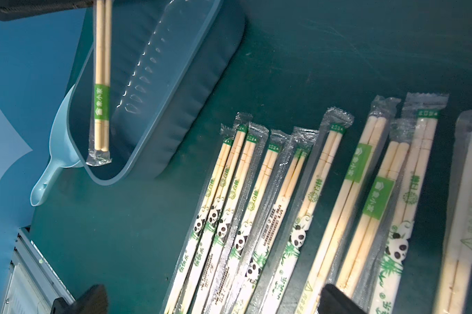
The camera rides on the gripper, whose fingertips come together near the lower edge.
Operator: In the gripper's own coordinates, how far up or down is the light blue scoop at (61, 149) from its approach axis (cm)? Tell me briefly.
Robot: Go 5.6 cm down.
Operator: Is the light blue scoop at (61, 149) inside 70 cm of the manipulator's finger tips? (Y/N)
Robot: Y.
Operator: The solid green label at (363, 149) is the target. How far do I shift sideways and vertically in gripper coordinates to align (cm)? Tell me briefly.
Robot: Move 11.7 cm right and 2.5 cm up.
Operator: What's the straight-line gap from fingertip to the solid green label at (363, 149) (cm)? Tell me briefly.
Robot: I estimate 15.8 cm.
